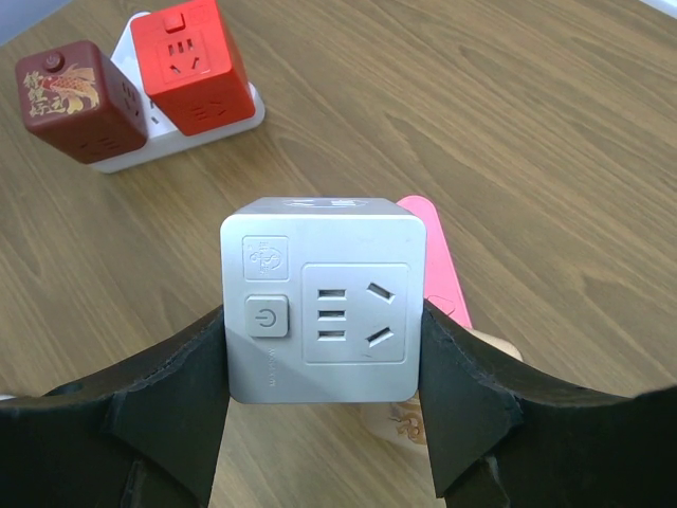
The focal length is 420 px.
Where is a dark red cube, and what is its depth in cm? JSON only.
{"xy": [79, 101], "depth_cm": 26.3}
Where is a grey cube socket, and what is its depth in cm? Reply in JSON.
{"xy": [323, 302], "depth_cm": 12.0}
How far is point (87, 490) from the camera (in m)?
0.064
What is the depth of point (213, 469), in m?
0.117
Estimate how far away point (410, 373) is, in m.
0.125
